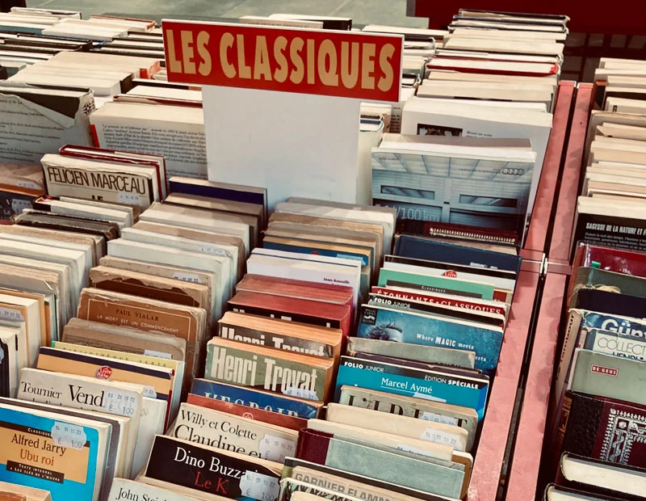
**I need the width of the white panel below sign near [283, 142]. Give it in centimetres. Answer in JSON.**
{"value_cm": 16.7}

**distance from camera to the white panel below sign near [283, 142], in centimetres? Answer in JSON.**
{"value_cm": 109.2}

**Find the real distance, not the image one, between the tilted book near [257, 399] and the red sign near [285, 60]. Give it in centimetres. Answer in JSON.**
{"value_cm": 34.5}

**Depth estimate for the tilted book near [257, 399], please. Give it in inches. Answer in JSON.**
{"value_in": 36.6}

